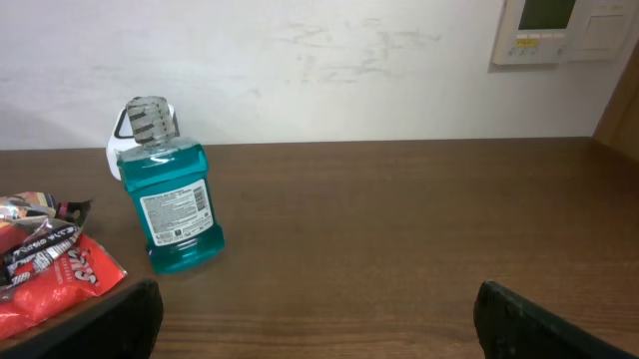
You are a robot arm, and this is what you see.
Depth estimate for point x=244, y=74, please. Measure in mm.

Approximately 571 mm.

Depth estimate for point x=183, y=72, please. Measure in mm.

Approximately 567 mm.

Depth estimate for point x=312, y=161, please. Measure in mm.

Approximately 564 mm.

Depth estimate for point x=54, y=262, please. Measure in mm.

Approximately 302 mm.

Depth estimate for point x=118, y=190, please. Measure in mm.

Approximately 486 mm.

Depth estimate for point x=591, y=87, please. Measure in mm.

Approximately 596 mm.

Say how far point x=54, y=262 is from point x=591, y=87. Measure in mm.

It's about 850 mm.

